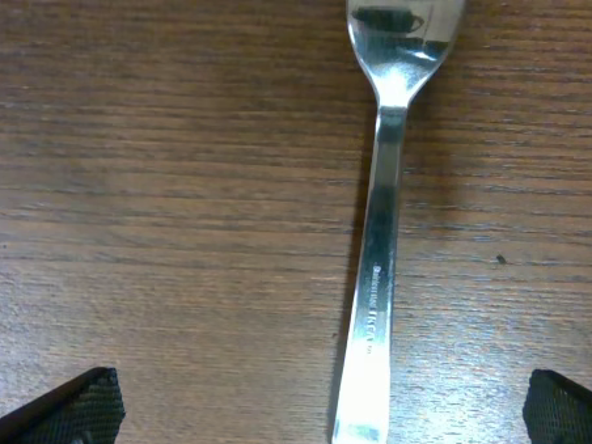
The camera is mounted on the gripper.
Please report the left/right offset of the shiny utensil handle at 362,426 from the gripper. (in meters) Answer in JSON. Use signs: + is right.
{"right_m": 0.015}
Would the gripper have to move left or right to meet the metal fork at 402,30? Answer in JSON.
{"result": "right"}
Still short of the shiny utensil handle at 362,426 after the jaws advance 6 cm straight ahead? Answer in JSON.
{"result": false}
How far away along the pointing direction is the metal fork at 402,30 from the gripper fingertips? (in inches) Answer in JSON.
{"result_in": 1.3}
